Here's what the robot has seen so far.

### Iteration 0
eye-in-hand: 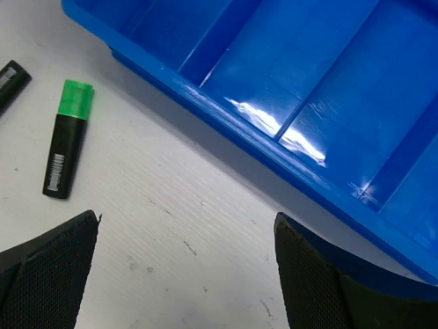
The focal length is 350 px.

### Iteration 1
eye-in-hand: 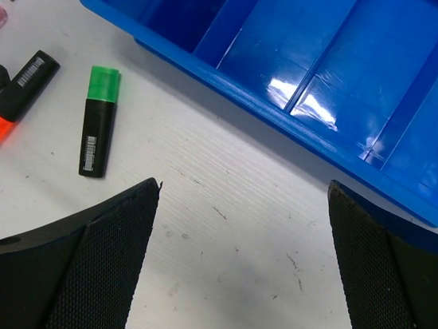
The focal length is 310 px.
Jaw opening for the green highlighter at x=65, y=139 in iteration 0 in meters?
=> That'd be about 0.03 m.
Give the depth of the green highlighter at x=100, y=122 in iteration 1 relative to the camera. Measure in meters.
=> That's 0.29 m.
